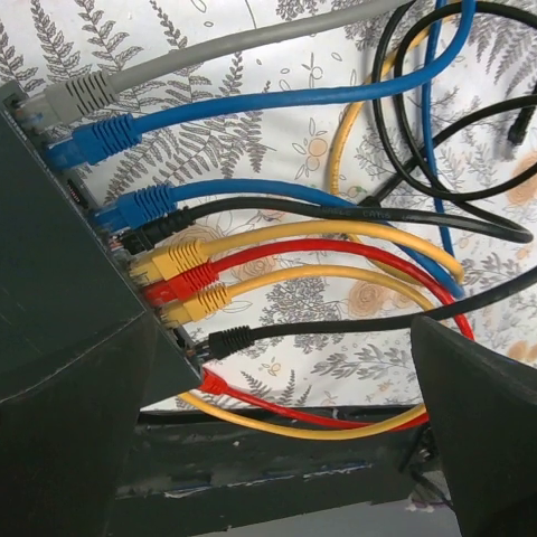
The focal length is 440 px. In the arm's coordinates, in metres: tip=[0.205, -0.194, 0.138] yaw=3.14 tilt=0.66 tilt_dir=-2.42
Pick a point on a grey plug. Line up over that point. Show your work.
Grey plug: at (71, 95)
Spot straight below the gripper: (214, 259)
Offset right in the picture ≈ -0.045 m
Offset up in the picture ≈ 0.070 m
Picture right, in the arm's axes = (cos(yaw), sin(yaw)) = (cos(3.14), sin(3.14)) = (-1.000, 0.002)
Picture up, in the arm's axes = (-sin(yaw), cos(yaw)) = (-0.002, -1.000)
Move = offset right × picture right + offset up × picture up = -0.045 × (-1.000, 0.002) + 0.070 × (-0.002, -1.000) = (0.045, -0.070) m
Target = tip + move = (0.205, -0.194) + (0.045, -0.070) = (0.250, -0.264) m
Length of the move = √(0.045² + (-0.070)²) = 0.083 m
Lined up before moving (within 0.02 m)? 0.083 ≥ 0.02, so no
